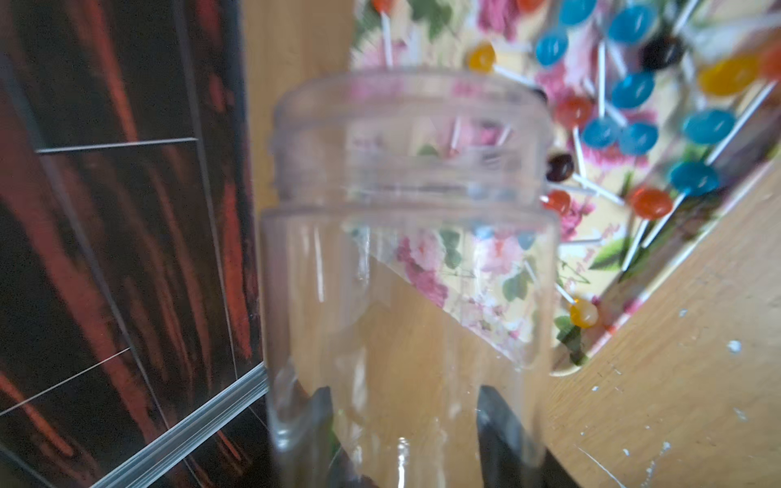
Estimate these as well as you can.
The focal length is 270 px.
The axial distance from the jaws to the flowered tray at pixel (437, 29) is 13 centimetres.
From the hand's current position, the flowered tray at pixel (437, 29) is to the right.
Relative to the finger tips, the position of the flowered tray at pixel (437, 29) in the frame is higher.
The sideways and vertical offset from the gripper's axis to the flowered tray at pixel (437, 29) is 2 centimetres to the right and 12 centimetres up.
